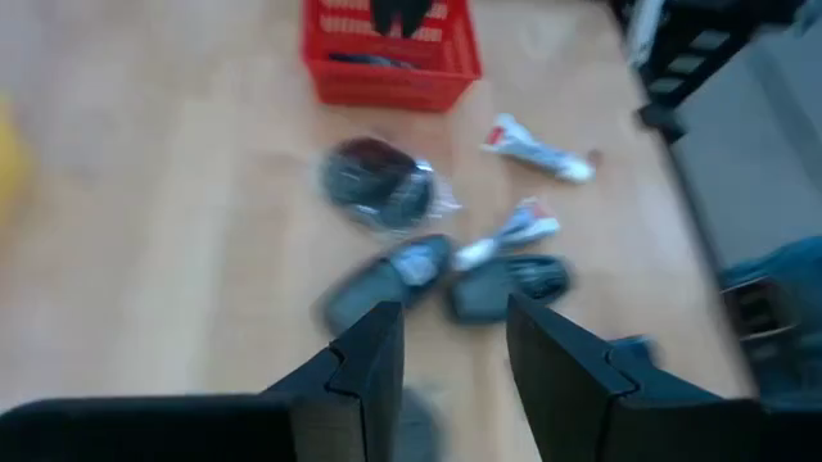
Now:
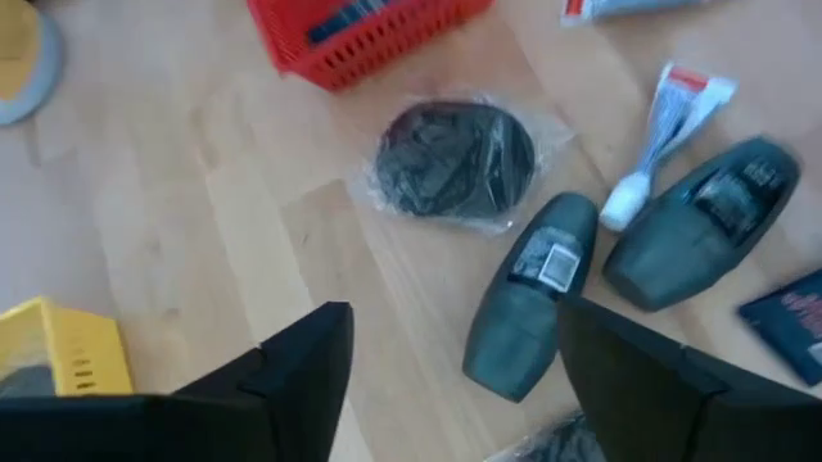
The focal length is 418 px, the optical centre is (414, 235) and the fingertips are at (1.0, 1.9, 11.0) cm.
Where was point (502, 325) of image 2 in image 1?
[370, 280]
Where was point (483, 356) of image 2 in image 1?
[348, 295]
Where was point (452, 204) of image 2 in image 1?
[369, 204]
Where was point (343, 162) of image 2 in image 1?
[301, 145]
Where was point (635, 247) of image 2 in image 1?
[469, 276]
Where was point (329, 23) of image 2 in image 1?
[349, 56]
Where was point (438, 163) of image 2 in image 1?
[369, 177]
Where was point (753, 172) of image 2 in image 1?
[548, 267]
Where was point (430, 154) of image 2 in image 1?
[366, 170]
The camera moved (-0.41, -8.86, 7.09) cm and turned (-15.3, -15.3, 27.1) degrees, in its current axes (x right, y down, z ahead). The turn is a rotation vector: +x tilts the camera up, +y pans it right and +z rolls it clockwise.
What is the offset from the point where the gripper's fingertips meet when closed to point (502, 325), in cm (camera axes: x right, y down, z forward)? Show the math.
Same point in image 1: (370, 280)
Lens distortion: small
Without the rotation = (370, 280) rotated by (15.3, 15.3, -27.1) degrees = (478, 160)
Parallax in y = 160 - 325 = -165 px
Pixels from centre = 160 - 235 = -75 px
Depth = (focal length * move down - pixels from centre * move ahead) / parallax = (418 * (-8.86) - (-75) * 7.09) / (-165) = (-3703.48 - (-531.75)) / (-165) = -3171.73 / (-165) = 19.2 cm
Right of the camera = (x - centre x) * depth / focal length = (502 - 414) * 19.2 / 418 = 4.0 cm
Down from the camera = (y - centre y) * depth / focal length = (325 - 235) * 19.2 / 418 = 4.1 cm
Offset = (right, down, depth) - fingertips = (4.0, 4.1, 19.2) - (1.0, 1.9, 11.0) = (3.0, 2.2, 8.2) cm
If I closed now, would that point be between the fingertips? no
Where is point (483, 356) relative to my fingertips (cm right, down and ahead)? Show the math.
Same point in image 1: (348, 295)
Lens distortion: small
Without the rotation = (348, 295) rotated by (15.3, 15.3, -27.1) degrees = (465, 183)
Parallax in y = 183 - 356 = -173 px
Pixels from centre = 183 - 235 = -52 px
Depth = (focal length * move down - pixels from centre * move ahead) / parallax = (418 * (-8.86) - (-52) * 7.09) / (-173) = (-3703.48 - (-368.68)) / (-173) = -3334.8 / (-173) = 19.3 cm
Right of the camera = (x - centre x) * depth / focal length = (483 - 414) * 19.3 / 418 = 3.2 cm
Down from the camera = (y - centre y) * depth / focal length = (356 - 235) * 19.3 / 418 = 5.6 cm
Offset = (right, down, depth) - fingertips = (3.2, 5.6, 19.3) - (1.0, 1.9, 11.0) = (2.2, 3.7, 8.3) cm
If I closed now, would that point be between the fingertips? no
